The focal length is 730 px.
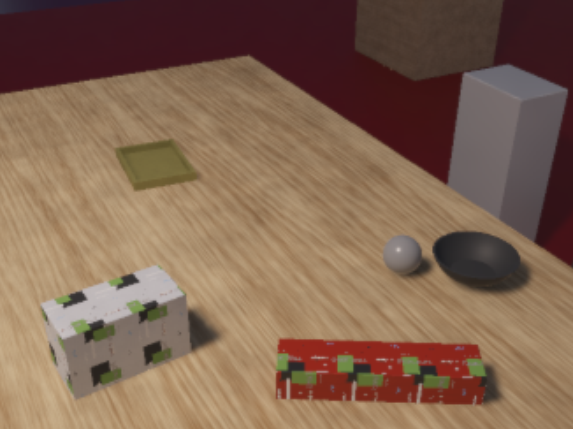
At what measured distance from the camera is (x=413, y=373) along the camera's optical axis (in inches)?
26.64

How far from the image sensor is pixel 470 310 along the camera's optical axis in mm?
818

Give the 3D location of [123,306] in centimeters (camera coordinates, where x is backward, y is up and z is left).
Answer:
(-69.6, -8.8, 15.4)

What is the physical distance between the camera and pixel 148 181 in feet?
3.461

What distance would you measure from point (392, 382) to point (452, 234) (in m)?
0.280

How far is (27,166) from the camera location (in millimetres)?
1120

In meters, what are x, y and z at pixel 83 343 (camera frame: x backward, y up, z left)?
(-0.671, -0.119, 0.186)

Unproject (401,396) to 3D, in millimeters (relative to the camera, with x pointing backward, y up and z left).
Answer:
(-688, -173, -110)

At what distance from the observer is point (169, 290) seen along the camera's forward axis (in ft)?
2.357

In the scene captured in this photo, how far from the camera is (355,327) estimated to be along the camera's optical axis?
79.0cm

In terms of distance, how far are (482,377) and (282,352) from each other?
0.190m

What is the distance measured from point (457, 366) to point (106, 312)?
33.6 centimetres

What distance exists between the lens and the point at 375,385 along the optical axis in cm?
68.2

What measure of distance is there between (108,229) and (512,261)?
0.514m

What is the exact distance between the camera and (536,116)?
2.101m

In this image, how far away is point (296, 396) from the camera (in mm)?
693

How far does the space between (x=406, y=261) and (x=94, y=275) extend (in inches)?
14.61
